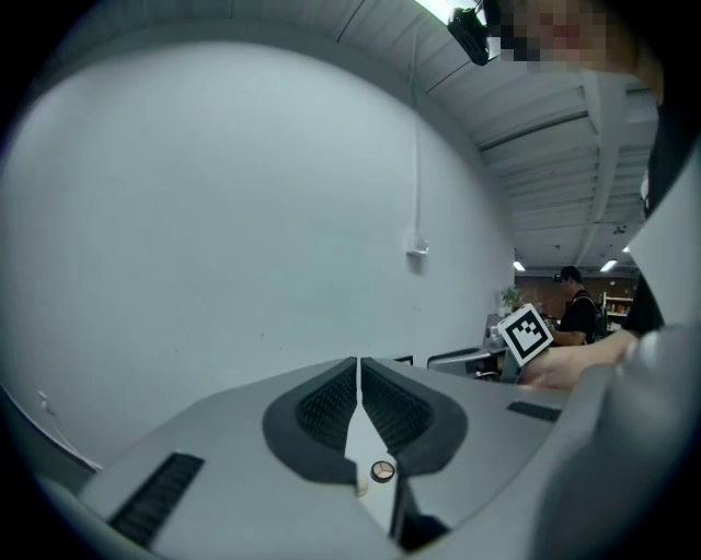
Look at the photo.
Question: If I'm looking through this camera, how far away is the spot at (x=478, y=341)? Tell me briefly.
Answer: Maybe 102.7 centimetres.

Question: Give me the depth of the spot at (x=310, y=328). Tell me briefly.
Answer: Somewhere near 47.1 centimetres.

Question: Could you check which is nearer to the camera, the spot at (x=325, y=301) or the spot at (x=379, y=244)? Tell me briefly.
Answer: The spot at (x=325, y=301) is closer.

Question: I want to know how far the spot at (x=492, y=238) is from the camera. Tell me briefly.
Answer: The camera is 112.4 centimetres from the spot at (x=492, y=238).

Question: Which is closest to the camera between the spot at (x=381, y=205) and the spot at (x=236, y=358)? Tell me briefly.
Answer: Closer: the spot at (x=236, y=358)

